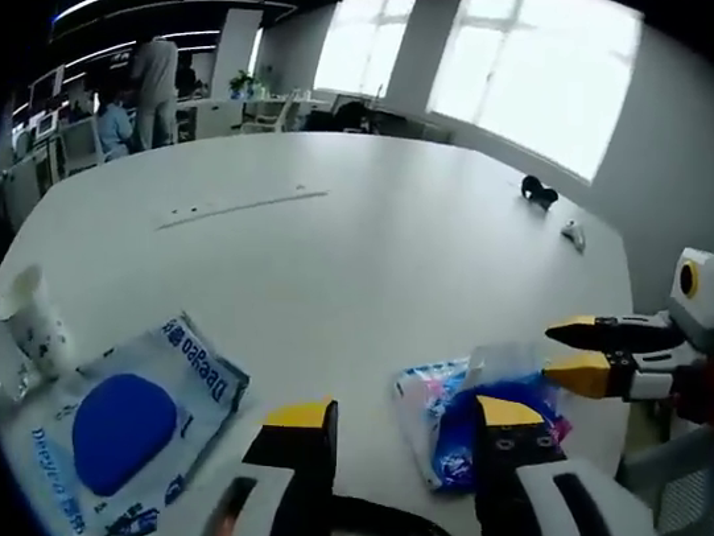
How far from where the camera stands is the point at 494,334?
26.3cm

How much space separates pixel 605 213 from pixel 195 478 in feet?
7.767

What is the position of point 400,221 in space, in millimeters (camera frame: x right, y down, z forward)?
(70, -76, 446)

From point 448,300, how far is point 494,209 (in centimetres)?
43.8

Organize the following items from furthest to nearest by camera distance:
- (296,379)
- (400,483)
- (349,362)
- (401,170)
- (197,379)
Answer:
(401,170), (349,362), (296,379), (197,379), (400,483)

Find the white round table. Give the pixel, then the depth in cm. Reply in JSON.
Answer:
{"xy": [342, 250], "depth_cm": 34.5}

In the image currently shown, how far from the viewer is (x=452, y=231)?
1.483 feet

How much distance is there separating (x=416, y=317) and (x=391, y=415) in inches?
4.39

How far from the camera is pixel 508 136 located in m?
1.946

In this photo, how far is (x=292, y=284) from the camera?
0.915 ft

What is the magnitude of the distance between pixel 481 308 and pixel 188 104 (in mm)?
3240

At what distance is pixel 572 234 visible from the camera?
605 mm

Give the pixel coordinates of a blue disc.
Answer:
[124,421]

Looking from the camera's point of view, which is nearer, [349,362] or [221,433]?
[221,433]

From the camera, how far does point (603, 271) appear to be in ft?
1.637

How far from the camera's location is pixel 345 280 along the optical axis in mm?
298

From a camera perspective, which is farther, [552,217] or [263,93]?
[263,93]

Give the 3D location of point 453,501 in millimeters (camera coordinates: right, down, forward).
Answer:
(57, 151, 126)

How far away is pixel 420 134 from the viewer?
2220 mm
